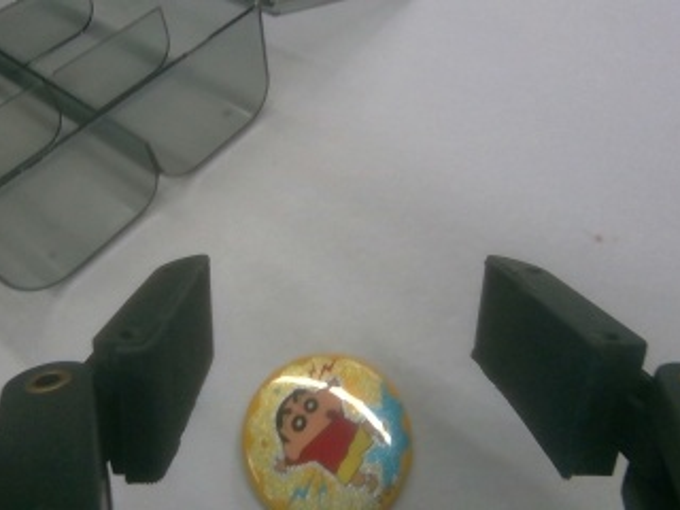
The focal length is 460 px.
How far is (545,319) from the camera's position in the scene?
0.077 meters

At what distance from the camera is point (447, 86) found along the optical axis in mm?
206

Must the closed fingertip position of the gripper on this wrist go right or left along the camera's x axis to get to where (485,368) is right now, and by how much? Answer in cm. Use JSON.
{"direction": "right", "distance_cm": 2.9}

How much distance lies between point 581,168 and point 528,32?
88mm

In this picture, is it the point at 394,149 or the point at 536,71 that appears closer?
the point at 394,149

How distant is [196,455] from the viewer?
0.123m

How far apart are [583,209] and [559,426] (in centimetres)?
11.7

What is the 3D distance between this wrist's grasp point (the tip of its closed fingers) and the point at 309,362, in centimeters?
3.2

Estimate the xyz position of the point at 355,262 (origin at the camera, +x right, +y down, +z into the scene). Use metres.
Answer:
(0.005, 0.003, 0.157)

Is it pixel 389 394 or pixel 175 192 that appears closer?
pixel 389 394

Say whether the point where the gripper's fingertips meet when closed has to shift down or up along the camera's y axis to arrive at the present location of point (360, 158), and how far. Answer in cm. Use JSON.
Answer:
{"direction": "up", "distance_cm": 4.4}

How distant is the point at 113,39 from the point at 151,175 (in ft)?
0.236

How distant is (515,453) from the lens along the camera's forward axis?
126 mm

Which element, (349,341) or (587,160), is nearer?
(349,341)

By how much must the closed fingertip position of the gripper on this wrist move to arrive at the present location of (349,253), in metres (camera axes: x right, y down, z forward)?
(0.003, -0.007, 0.046)

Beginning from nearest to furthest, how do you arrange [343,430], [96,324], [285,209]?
[343,430]
[96,324]
[285,209]

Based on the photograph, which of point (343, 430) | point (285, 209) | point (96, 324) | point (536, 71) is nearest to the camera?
point (343, 430)

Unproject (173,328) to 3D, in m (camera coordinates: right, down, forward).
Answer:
(-0.026, 0.012, 0.071)

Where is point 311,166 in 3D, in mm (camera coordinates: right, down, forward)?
(-11, -34, 180)

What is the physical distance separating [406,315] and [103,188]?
4.15 inches

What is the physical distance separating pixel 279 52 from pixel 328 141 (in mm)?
65

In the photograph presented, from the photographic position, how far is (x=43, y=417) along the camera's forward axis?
5.3 cm

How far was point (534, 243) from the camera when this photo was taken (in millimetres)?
162

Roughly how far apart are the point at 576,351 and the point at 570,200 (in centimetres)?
11.8

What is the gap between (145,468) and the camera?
66 millimetres

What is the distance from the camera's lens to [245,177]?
17.7 centimetres

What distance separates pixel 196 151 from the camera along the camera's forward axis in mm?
171
